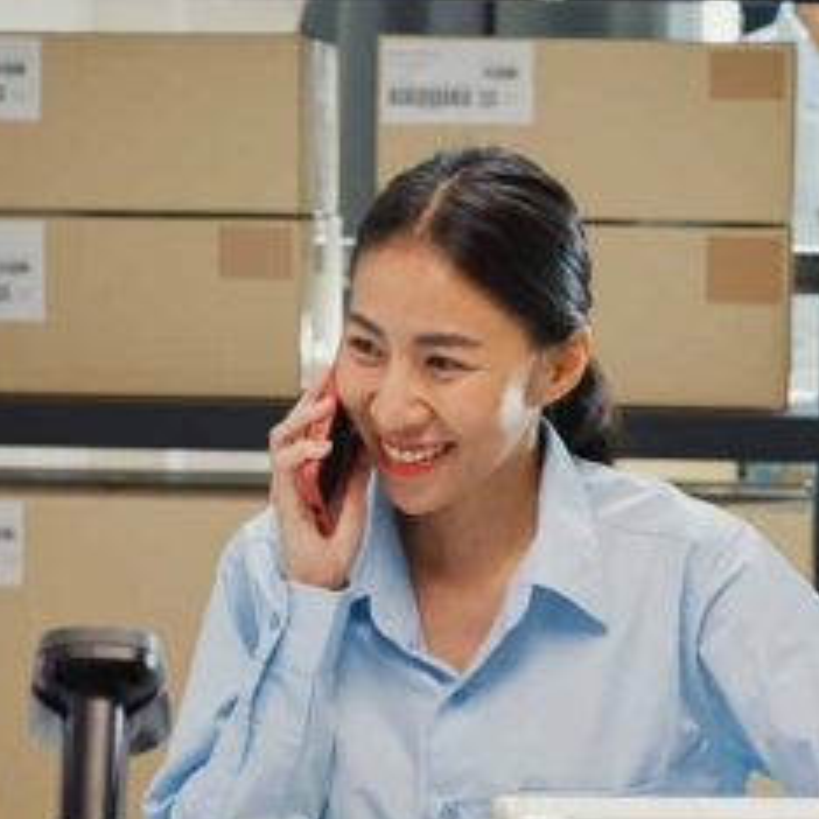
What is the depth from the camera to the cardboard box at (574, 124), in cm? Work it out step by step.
Edge pixels: (379, 127), (793, 135)
Physical size across the view: about 36.8 cm
Size in pixels = sqrt((793 - 379)^2 + (135 - 127)^2) = 414 px
Focal length: about 2940 px
Depth = focal length * physical size / size in pixels = 2940 * 36.8 / 414 = 261.3 cm
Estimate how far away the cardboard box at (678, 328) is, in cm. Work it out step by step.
Edge pixels: (592, 317), (791, 317)
Physical size across the view: about 17.7 cm
Size in pixels = 791 - 592 = 199 px
Depth = focal length * physical size / size in pixels = 2940 * 17.7 / 199 = 261.5 cm
